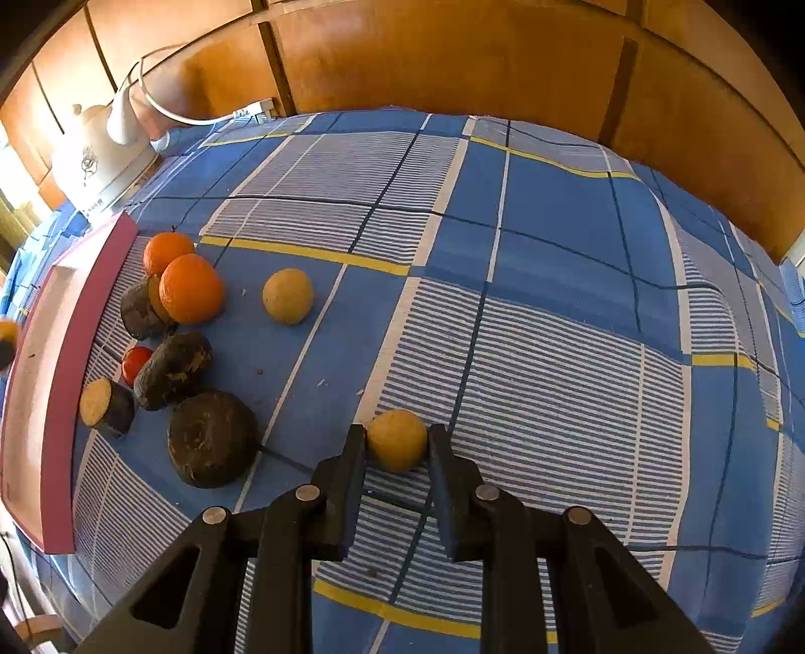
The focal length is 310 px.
Question: Where would you grab the cherry tomato located at (x=138, y=355), its right or left side, to pull it out toward the nearest side edge of the image?
Answer: Left

Question: Leave the rightmost of the two items and take the other. Which one gets taken, the cherry tomato located at (x=138, y=355) or the small tan round fruit located at (x=395, y=434)?
Answer: The cherry tomato

